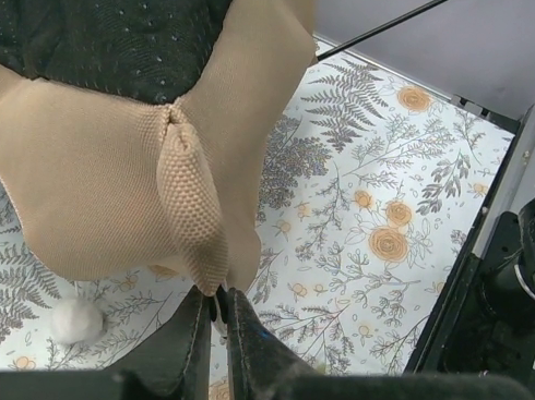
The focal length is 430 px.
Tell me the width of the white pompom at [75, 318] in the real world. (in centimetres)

4.4 centimetres

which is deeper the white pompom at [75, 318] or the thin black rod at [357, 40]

the thin black rod

